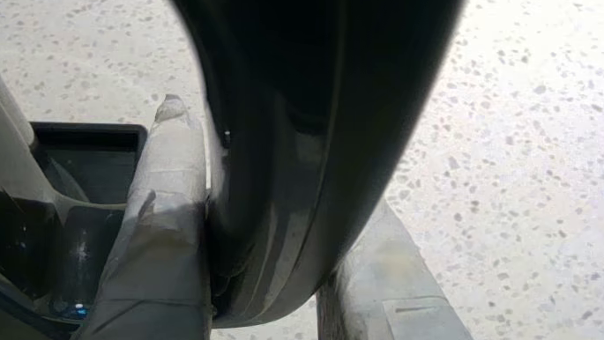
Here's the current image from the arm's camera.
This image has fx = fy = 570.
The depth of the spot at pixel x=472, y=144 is 11 in.
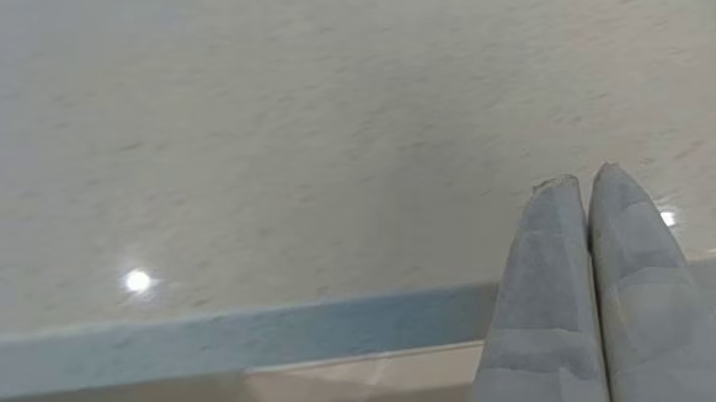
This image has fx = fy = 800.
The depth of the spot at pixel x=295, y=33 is 19 in.
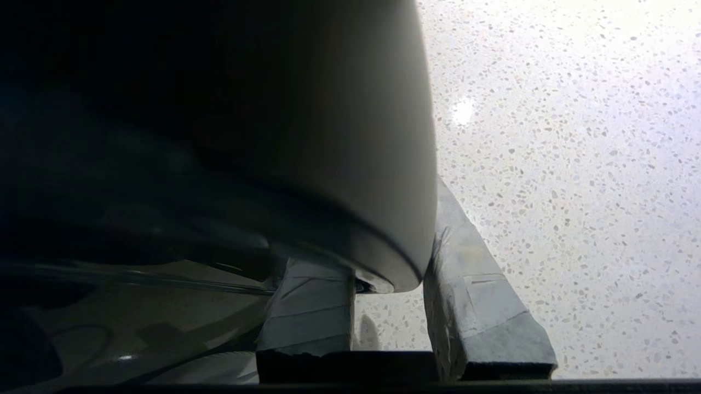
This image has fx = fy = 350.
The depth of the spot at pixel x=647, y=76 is 11 in.
